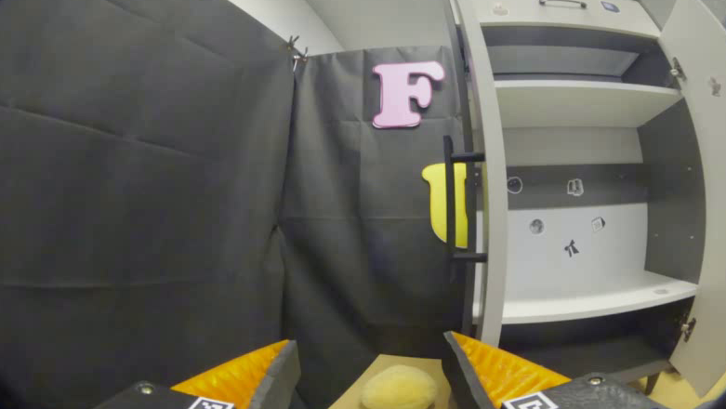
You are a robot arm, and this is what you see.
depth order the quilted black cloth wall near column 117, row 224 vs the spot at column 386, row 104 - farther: the spot at column 386, row 104
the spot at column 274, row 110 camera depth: 112 centimetres
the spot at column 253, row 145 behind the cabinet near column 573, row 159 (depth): 35 centimetres
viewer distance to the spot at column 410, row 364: 90 centimetres
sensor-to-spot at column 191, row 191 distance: 75 centimetres
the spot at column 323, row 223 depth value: 108 centimetres
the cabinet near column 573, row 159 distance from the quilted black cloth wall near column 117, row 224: 118 centimetres
